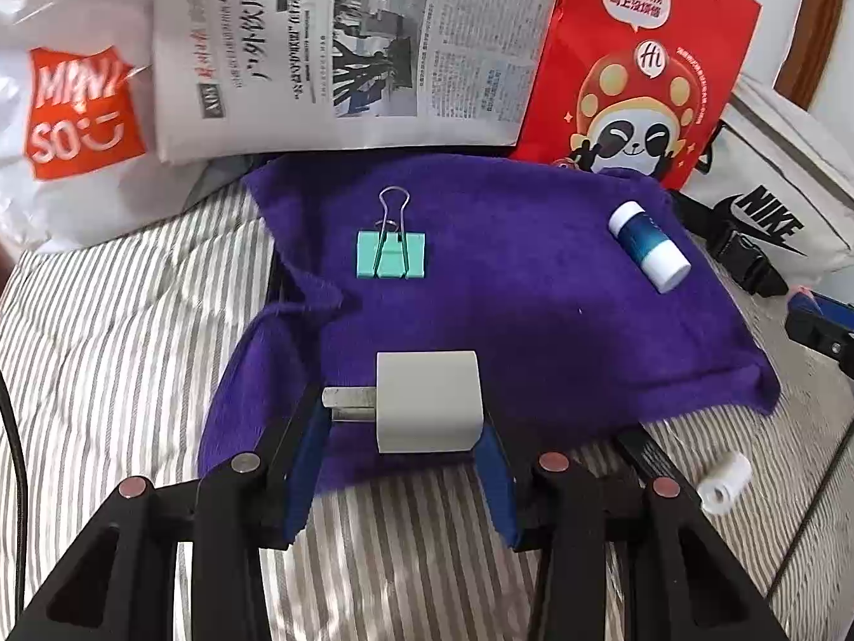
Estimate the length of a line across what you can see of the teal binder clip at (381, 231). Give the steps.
Actual size ≈ 3.7 cm
Opposite edges: (359, 231), (420, 232)
Size in pixels = √((420 − 359)² + (232 − 231)²) = 61 px
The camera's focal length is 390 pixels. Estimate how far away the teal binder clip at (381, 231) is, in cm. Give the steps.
Distance = focal length × actual size / size in pixels = 390 × 3.7 / 61 = 23.7 cm
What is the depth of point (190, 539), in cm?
6.1
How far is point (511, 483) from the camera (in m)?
0.07
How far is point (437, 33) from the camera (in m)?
0.22
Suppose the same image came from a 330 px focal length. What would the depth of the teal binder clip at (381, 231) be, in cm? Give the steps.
Distance = focal length × actual size / size in pixels = 330 × 3.7 / 61 = 20.0 cm
